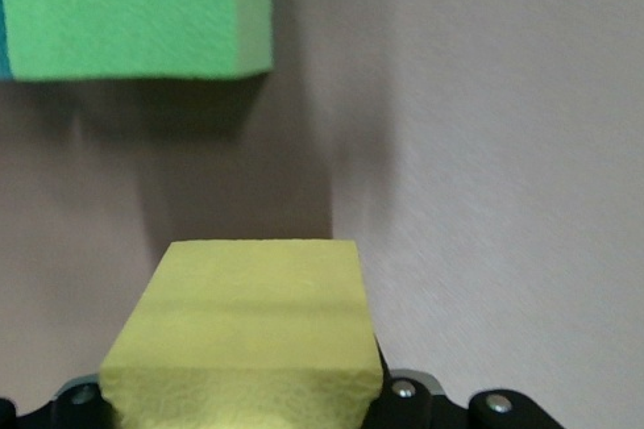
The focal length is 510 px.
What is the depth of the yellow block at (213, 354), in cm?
11.2
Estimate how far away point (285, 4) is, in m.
0.180
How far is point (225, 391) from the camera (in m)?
0.107
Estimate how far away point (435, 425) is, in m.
0.105
